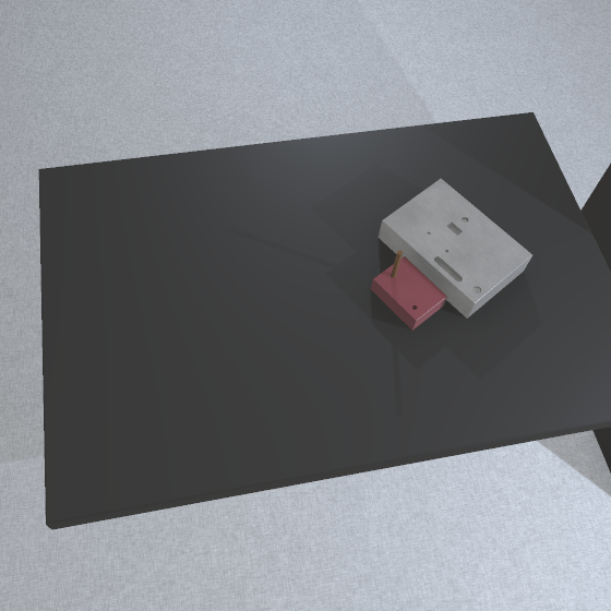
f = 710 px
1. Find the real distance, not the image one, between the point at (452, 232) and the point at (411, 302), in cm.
12 cm.
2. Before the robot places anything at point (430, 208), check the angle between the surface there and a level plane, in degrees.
0°.
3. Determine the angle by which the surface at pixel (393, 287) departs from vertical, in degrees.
89°.
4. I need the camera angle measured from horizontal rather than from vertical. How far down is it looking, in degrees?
60°.
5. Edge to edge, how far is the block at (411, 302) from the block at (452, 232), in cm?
1 cm.
